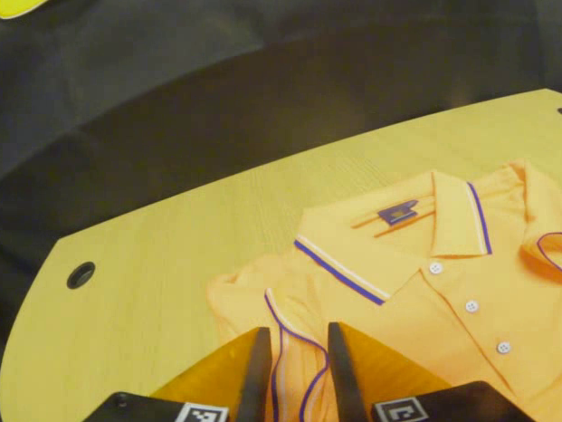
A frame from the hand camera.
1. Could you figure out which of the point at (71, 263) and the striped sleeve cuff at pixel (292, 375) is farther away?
The point at (71, 263)
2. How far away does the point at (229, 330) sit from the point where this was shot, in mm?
192 mm
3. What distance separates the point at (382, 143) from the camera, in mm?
379 mm
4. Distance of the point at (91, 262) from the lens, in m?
0.347 m
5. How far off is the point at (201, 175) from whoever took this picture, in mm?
441 mm
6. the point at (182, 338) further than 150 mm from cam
Yep
